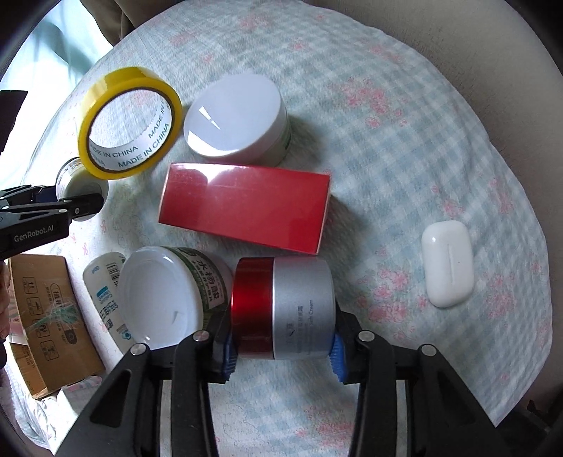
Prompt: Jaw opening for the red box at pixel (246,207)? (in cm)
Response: 3.9 centimeters

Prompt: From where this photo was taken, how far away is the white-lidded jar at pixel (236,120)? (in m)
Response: 0.107 meters

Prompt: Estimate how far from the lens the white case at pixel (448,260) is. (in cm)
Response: 11.4 centimeters

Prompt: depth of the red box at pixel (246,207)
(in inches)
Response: 4.2 inches

